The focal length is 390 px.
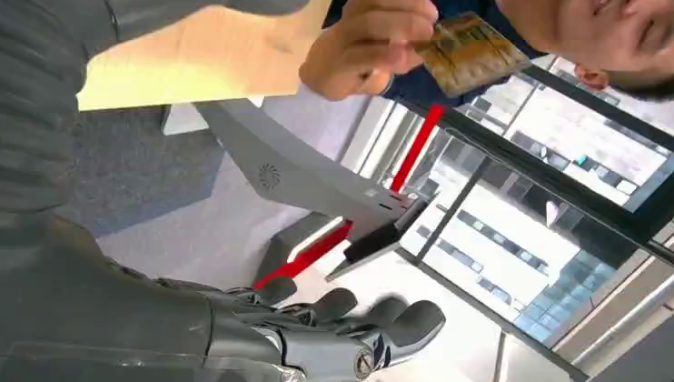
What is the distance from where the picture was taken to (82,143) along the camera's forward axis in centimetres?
129.7

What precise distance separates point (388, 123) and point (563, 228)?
1.979m

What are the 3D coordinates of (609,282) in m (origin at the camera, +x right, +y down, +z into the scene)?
(2.605, 0.876, 3.722)

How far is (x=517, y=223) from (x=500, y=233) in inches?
7.60

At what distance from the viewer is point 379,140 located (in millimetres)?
4048

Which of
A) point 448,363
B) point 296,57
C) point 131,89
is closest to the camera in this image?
point 131,89

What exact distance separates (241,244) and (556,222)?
2.970 m

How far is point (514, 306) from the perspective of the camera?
4.031m

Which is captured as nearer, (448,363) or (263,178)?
(263,178)

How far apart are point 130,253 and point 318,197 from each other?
1.088 meters

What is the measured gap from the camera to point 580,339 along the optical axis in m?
3.869

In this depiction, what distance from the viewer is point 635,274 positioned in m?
3.571

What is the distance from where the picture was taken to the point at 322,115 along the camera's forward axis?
2.876 m

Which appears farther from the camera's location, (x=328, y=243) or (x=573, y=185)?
(x=573, y=185)

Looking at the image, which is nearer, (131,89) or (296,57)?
(131,89)

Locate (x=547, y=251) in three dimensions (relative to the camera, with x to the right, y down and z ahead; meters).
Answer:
(2.078, 0.599, 3.862)

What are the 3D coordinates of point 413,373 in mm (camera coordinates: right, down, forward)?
(646, 1537, 3262)

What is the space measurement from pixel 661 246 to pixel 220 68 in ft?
12.016

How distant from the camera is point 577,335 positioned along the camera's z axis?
387.5 centimetres

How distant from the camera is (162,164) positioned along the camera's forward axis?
5.569 feet

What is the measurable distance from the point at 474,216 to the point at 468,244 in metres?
0.298

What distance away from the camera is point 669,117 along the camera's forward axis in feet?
9.595

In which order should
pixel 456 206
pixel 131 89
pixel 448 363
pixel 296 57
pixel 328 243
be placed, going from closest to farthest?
pixel 131 89
pixel 296 57
pixel 328 243
pixel 448 363
pixel 456 206
